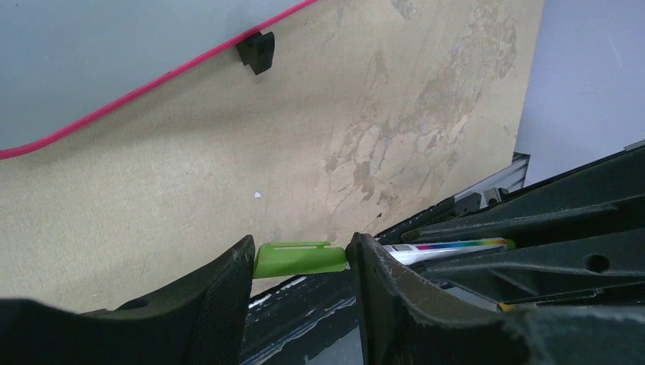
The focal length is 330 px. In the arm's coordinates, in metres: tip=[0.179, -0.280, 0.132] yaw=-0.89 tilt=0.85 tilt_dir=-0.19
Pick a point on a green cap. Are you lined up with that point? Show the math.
Green cap: at (285, 258)
Spot straight below the gripper: (310, 240)
Offset right in the image ≈ -0.014 m
Offset up in the image ≈ -0.003 m
Image right, in the arm's axes = (cos(yaw), sin(yaw)) = (cos(-0.89), sin(-0.89)) = (0.629, -0.777)
Image up, in the arm's axes = (-sin(yaw), cos(yaw)) = (0.777, 0.629)
Move = offset right · image right + offset up · image up = -0.014 · (0.629, -0.777) + (-0.003) · (0.777, 0.629) = (-0.011, 0.009) m
Target = tip + move = (0.179, -0.280) + (-0.011, 0.009) = (0.168, -0.271) m
Distance to move = √((-0.011)² + 0.009²) = 0.014 m
Lined up (within 0.02 m)? 0.014 < 0.02, so yes
